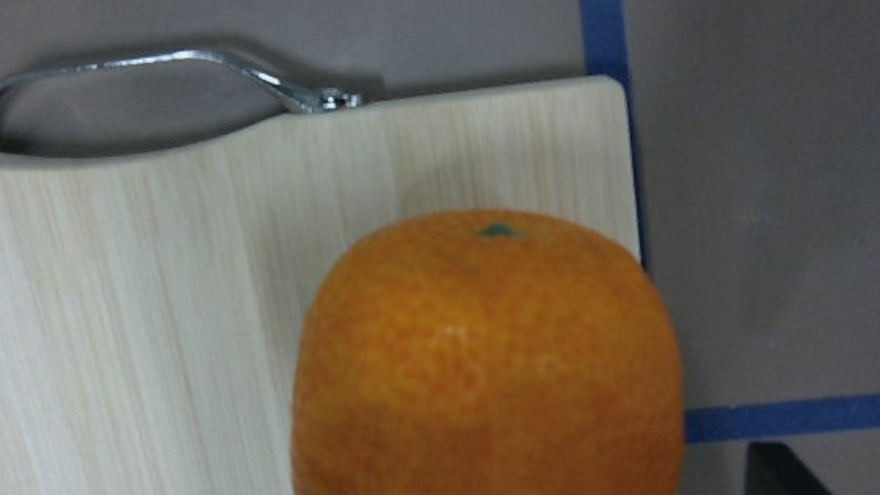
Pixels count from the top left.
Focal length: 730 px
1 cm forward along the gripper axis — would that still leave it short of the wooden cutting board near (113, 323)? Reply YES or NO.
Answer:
YES.
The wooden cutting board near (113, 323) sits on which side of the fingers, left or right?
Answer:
It's left for the wooden cutting board near (113, 323).
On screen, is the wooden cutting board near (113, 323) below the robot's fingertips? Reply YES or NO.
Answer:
NO.
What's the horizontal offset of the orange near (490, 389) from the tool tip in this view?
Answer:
Estimate: 0.8 cm to the left.
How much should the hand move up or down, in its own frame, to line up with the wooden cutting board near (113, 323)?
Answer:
2.4 cm up in the wrist view.
